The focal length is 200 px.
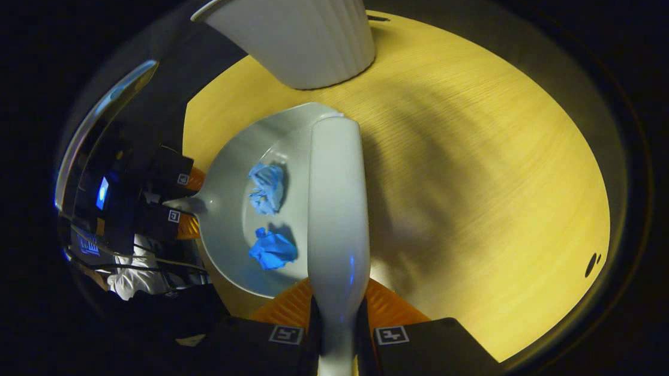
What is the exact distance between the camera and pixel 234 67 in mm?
354

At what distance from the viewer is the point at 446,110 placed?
18.0cm

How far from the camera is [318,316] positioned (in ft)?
0.278

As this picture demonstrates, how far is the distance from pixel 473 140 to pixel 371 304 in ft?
0.670

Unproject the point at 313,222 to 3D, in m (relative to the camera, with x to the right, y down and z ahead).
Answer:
(-0.012, 0.022, 0.105)

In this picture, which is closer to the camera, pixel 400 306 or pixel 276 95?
pixel 400 306

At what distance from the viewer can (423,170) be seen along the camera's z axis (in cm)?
17.9

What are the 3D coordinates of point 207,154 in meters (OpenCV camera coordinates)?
(-0.235, -0.074, 0.294)

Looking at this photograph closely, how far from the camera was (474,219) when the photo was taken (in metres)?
0.151

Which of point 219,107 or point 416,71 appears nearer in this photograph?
point 416,71

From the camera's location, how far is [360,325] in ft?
0.238

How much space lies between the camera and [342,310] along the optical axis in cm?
8.6

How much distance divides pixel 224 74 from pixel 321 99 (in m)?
0.370

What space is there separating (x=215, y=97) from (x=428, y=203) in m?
0.487

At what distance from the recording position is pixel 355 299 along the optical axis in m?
0.090

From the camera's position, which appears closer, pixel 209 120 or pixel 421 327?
pixel 421 327

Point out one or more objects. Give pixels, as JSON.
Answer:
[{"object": "broom", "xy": [338, 216]}]

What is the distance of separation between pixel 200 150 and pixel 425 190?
0.393 metres
